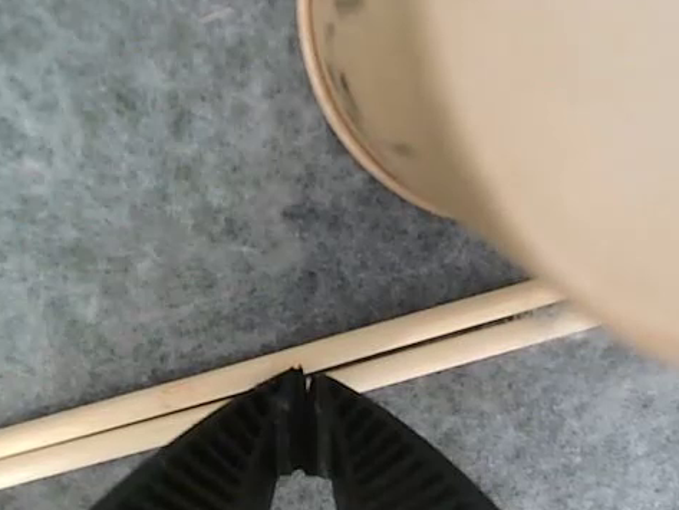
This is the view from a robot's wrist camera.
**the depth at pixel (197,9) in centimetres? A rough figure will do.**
Estimated at 12 cm.

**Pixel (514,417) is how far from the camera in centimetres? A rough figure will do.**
Somewhere near 14 cm.

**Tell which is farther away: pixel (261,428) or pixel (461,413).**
That's pixel (461,413).

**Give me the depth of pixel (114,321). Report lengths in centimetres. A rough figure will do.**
Its depth is about 13 cm.

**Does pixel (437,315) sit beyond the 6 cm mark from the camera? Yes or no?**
yes

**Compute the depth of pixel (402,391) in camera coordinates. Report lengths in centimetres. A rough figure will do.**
I'd estimate 14 cm.

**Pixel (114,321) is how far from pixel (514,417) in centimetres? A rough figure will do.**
About 9 cm.

